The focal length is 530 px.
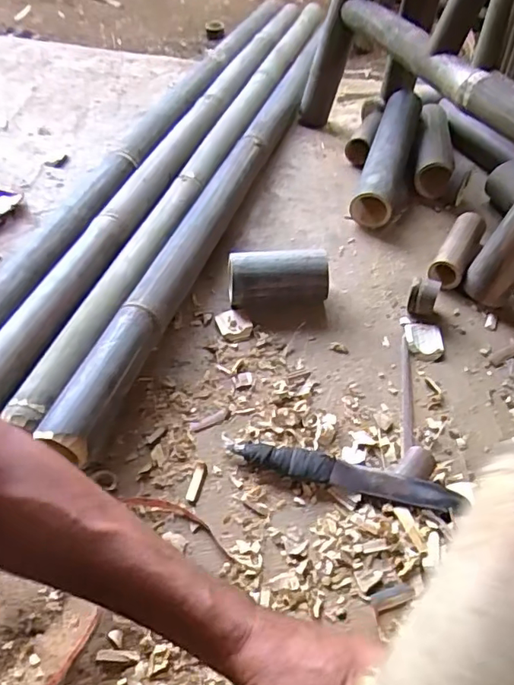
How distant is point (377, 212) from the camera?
90.5cm

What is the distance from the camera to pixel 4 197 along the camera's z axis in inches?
35.55

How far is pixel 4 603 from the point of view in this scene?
49.9cm

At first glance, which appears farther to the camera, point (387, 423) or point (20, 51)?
point (20, 51)

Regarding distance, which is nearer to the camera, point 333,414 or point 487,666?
point 487,666

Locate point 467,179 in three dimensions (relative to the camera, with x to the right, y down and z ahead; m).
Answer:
(0.373, -0.289, 0.938)

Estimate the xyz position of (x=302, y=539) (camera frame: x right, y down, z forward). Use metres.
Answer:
(0.049, 0.214, 0.574)

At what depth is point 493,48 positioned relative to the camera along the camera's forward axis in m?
1.12

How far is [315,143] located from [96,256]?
0.57m

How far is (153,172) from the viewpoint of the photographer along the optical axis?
0.90 meters

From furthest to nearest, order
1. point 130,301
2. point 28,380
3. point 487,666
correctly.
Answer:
point 130,301
point 28,380
point 487,666

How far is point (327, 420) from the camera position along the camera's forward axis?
664 millimetres

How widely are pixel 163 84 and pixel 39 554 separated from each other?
117.4cm

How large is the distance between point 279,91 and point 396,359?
28.11 inches

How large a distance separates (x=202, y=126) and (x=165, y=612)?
0.93 meters

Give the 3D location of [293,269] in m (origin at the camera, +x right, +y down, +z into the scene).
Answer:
(0.052, -0.103, 0.751)

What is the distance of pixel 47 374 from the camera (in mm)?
605

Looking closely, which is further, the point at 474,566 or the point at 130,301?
the point at 130,301

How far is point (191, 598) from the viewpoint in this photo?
0.31 m

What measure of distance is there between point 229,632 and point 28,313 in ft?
1.62

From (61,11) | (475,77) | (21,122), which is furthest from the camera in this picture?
(61,11)

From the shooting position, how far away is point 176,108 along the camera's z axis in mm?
1078

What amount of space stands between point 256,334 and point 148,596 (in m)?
0.47
